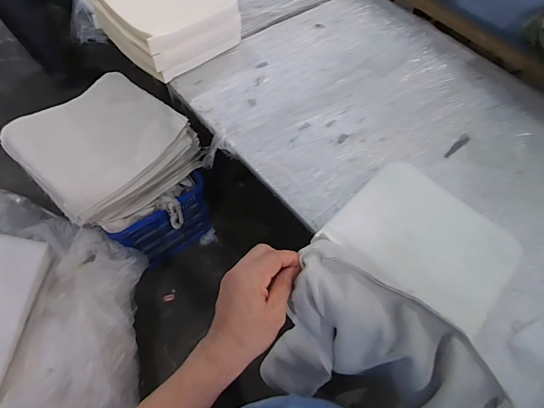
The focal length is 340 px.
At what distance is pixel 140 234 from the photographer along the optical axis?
1322 millimetres

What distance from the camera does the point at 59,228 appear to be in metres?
1.284

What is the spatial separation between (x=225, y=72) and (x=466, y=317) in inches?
45.81

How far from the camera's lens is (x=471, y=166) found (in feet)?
3.822

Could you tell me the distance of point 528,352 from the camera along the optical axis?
0.853 m

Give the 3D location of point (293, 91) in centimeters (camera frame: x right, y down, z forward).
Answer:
(8.4, -43.4, 131.9)

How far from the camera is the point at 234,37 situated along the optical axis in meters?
1.389

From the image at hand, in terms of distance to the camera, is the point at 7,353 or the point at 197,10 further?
the point at 197,10

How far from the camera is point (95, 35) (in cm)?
155.3

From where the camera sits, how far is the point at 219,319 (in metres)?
0.368

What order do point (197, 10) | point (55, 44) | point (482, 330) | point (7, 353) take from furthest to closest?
point (55, 44) > point (197, 10) > point (7, 353) > point (482, 330)

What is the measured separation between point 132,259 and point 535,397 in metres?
1.232

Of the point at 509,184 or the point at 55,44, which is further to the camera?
the point at 55,44

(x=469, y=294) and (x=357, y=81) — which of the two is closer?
(x=469, y=294)

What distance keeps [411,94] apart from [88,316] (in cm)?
143.1

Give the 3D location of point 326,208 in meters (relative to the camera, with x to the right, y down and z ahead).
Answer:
(0.168, 0.014, 1.057)

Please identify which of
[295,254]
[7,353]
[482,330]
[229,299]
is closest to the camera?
[229,299]

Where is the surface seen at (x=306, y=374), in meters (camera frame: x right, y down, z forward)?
(0.057, 0.283, 0.566)

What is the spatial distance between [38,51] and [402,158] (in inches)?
83.76

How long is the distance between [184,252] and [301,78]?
36.01 inches

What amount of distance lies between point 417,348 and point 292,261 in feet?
0.579

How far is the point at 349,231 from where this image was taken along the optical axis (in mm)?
944

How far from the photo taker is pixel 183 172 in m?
1.408
